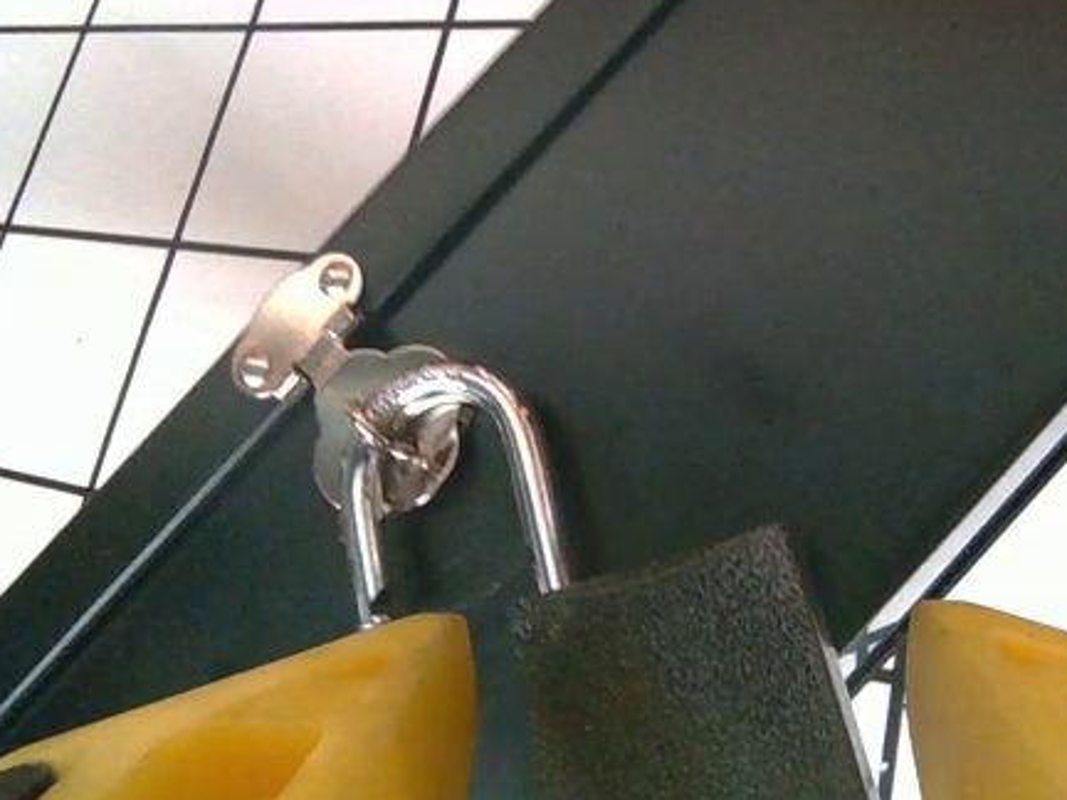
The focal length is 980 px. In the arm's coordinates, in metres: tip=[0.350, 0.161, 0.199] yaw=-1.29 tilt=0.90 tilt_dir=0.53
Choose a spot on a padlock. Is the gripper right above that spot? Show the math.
Padlock: pixel (695, 732)
Spot straight below the gripper: (685, 659)
Error right in the image ≈ 0.001 m
Error up in the image ≈ -0.007 m
Image right, in the arm's axes = (cos(yaw), sin(yaw)) = (cos(-1.29), sin(-1.29)) = (0.277, -0.961)
Image up, in the arm's axes = (-sin(yaw), cos(yaw)) = (0.961, 0.277)
Move = error right · image right + error up · image up = 0.001 · (0.277, -0.961) + (-0.007) · (0.961, 0.277) = (-0.006, -0.003) m
New position = tip + move = (0.350, 0.161) + (-0.006, -0.003) = (0.344, 0.158) m
Distance to move = √((-0.006)² + (-0.003)²) = 0.007 m
Lined up (within 0.02 m)? 0.007 < 0.02, so yes
